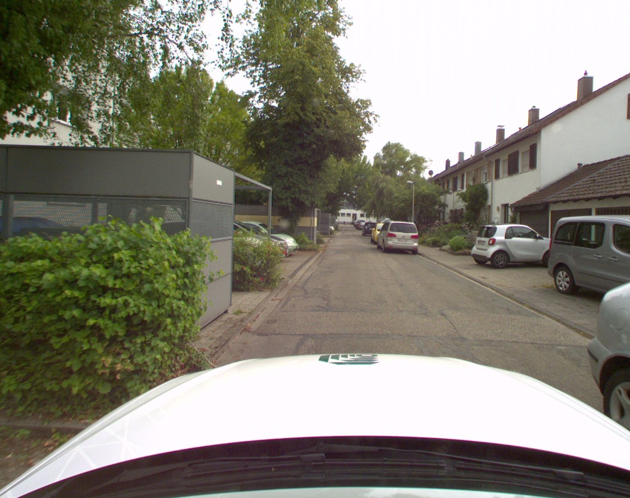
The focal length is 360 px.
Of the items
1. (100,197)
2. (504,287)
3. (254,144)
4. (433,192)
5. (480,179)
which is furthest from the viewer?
(433,192)

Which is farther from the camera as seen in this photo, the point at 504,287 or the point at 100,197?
the point at 504,287

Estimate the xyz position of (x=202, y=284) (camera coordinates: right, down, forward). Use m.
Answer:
(-1.09, 0.33, 3.68)

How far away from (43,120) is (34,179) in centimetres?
78

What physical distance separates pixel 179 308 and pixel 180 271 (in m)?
0.38

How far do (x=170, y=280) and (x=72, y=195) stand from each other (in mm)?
2422

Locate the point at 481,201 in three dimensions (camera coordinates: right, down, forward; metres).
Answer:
(10.90, -3.07, 22.41)

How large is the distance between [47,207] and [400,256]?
13667mm

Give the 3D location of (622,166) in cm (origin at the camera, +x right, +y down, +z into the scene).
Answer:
(1132, -296, 1214)

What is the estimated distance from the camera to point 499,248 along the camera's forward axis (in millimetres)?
12013

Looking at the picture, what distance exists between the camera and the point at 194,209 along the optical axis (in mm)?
4481

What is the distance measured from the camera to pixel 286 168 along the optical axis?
59.9ft

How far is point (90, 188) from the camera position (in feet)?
14.9

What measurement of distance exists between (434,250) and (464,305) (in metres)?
13.2

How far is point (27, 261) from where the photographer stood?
321cm

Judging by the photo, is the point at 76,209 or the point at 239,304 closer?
the point at 76,209

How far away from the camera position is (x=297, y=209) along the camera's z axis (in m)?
18.7

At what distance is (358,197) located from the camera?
5691 cm

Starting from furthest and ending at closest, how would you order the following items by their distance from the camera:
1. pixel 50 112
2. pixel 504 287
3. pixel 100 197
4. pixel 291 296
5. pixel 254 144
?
pixel 254 144 > pixel 504 287 > pixel 291 296 > pixel 100 197 > pixel 50 112

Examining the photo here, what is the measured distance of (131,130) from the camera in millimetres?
6482

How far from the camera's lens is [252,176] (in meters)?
26.5

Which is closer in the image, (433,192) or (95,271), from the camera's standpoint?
(95,271)

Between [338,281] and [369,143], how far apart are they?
1173 cm
